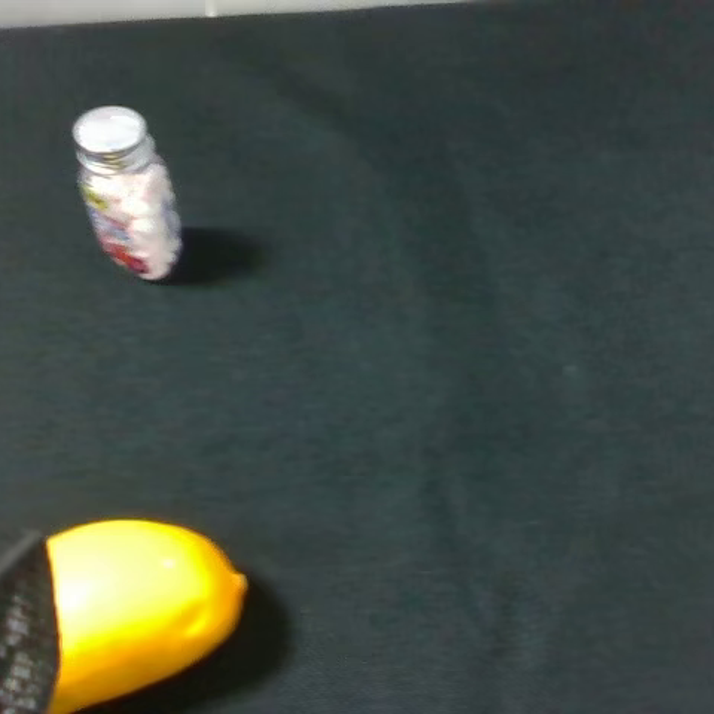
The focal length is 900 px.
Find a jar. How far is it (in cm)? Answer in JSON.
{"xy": [125, 186], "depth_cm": 42.8}
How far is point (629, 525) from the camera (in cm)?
40.1
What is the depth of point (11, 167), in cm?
51.0
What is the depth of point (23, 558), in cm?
10.2
